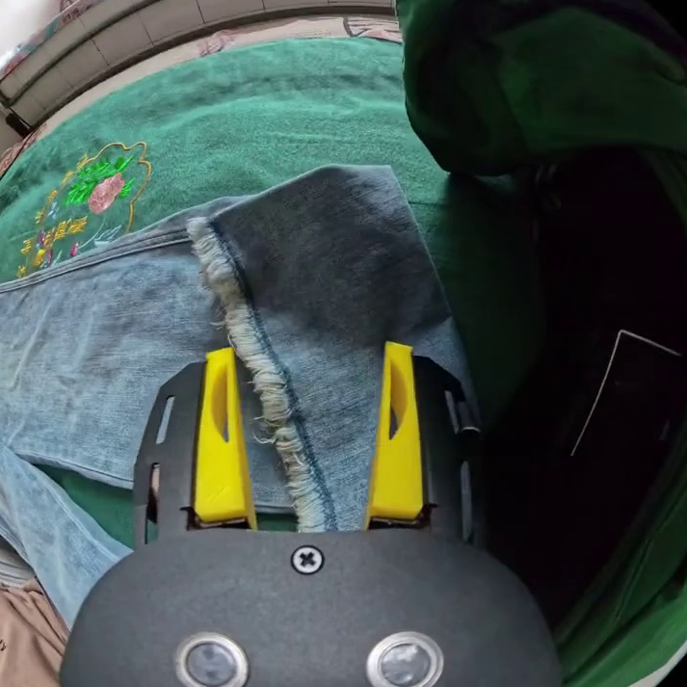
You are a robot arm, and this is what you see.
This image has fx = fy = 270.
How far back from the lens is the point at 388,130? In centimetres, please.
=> 25.0 cm
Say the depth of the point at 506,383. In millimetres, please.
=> 201 mm
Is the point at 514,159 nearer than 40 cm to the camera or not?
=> yes
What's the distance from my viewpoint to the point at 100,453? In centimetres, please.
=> 17.8 cm
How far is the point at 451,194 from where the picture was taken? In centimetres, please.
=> 23.4 cm
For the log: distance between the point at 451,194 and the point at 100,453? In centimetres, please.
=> 42.1 cm
